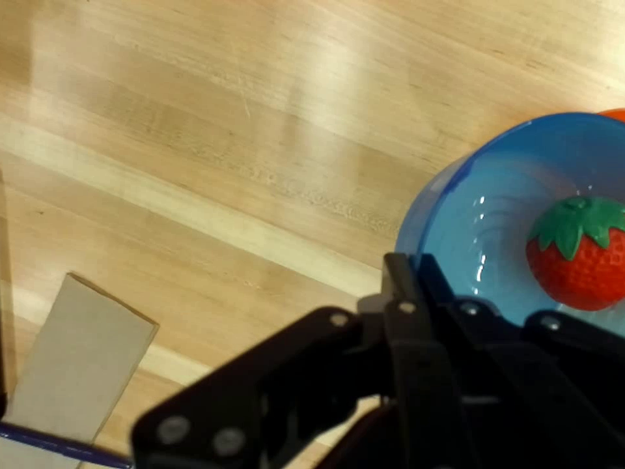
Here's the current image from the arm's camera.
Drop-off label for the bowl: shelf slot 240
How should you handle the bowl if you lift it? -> Grip the rim and keep it level
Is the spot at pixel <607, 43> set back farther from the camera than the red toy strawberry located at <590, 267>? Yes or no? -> Yes.
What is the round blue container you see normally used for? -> Holding or serving food
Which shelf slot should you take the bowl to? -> Slot 240
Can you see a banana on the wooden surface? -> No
